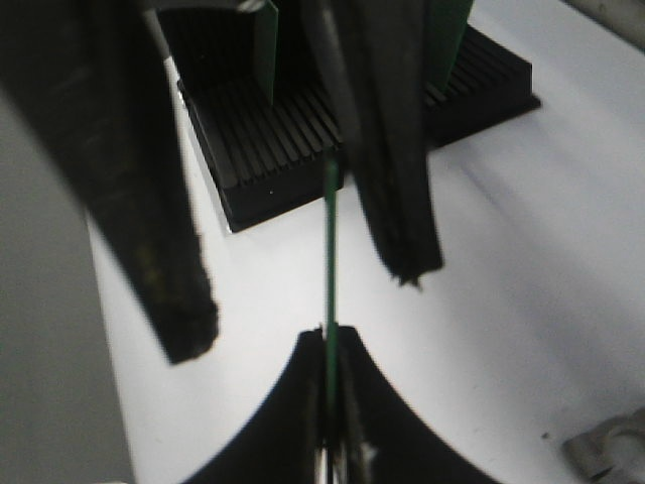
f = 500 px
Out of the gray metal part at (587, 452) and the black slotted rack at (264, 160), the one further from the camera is the black slotted rack.
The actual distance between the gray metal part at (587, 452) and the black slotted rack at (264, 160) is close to 26.3 cm.
